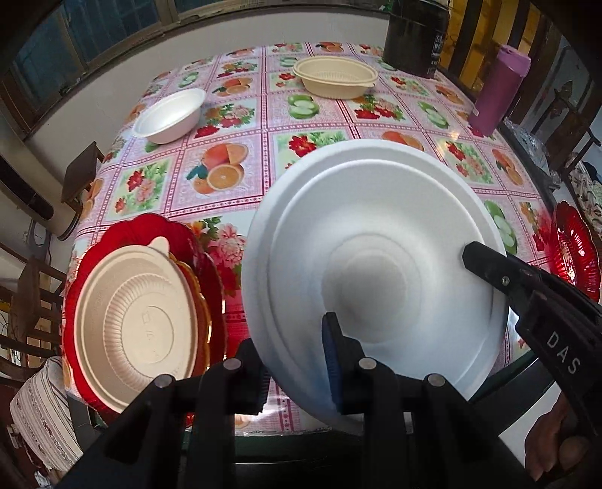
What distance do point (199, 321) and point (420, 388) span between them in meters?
0.137

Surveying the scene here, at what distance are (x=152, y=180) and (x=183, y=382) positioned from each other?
0.293 metres

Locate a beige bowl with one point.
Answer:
(335, 77)

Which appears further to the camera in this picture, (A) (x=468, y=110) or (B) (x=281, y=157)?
(A) (x=468, y=110)

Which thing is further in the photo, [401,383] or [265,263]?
[265,263]

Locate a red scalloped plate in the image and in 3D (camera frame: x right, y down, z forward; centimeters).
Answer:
(143,230), at (-14.3, -2.7, 18.0)

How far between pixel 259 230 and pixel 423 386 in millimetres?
90

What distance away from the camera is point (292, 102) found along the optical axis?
1.032 feet

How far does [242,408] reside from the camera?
0.065 m

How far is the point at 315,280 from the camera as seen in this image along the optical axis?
0.138m

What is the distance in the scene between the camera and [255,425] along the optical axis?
15.6 cm

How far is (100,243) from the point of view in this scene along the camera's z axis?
177 mm

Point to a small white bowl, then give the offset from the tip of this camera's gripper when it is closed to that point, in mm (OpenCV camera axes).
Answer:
[169, 117], offset (-218, -278, 166)

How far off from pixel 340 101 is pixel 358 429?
1.346 ft

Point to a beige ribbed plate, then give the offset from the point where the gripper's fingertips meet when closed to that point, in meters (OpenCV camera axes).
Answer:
[139,324], offset (-0.156, 0.030, 0.054)

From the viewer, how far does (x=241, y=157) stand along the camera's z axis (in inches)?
10.48

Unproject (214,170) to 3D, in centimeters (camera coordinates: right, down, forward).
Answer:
(-10.3, -11.1, 26.0)

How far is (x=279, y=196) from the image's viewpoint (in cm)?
10.4

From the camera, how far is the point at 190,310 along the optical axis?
143 mm

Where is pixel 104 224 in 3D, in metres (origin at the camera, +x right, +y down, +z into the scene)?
(-0.266, -0.047, 0.234)

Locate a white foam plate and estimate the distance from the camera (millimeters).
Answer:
(376, 233), 149 millimeters

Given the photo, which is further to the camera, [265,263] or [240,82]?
[240,82]
